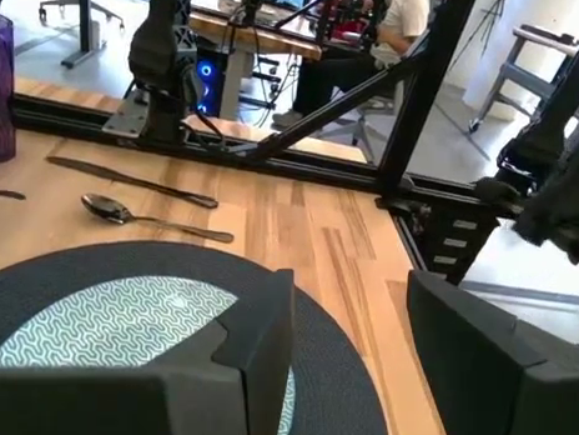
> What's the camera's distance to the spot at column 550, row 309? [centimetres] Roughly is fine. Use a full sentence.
The depth of the spot at column 550, row 309 is 202 cm.
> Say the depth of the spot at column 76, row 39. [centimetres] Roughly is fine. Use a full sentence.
Seen from the camera, the spot at column 76, row 39 lies at a depth of 339 cm.
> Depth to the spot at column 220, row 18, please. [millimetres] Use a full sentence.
The camera is separated from the spot at column 220, row 18 by 2066 mm.
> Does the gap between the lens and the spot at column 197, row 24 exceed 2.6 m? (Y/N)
N
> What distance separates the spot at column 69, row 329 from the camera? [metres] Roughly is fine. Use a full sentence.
In this image, the depth of the spot at column 69, row 329 is roughly 0.33 m.
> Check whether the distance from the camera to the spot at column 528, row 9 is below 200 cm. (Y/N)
N
